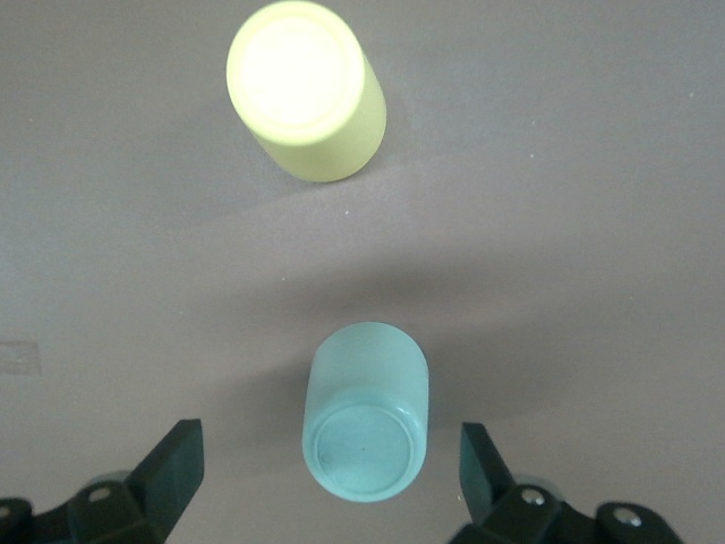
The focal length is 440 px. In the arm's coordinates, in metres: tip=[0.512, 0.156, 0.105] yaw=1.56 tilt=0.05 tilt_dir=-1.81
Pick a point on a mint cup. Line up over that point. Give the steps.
Mint cup: at (365, 425)
Where the gripper would land: (342, 406)
Error right in the image ~ 0.009 m
Error up in the image ~ -0.009 m
Image right, in the arm's axes = (cos(yaw), sin(yaw)) = (cos(1.56), sin(1.56)) = (0.011, 1.000)
Image up, in the arm's axes = (-sin(yaw), cos(yaw)) = (-1.000, 0.011)
Move = error right * image right + error up * image up = 0.009 * (0.011, 1.000) + (-0.009) * (-1.000, 0.011) = (0.009, 0.009) m
Target = tip + move = (0.512, 0.156) + (0.009, 0.009) = (0.521, 0.165) m
Length of the move = sqrt(0.009**2 + 0.009**2) = 0.013 m
Lined up to begin with (within 0.02 m)? 0.013 < 0.02, so yes
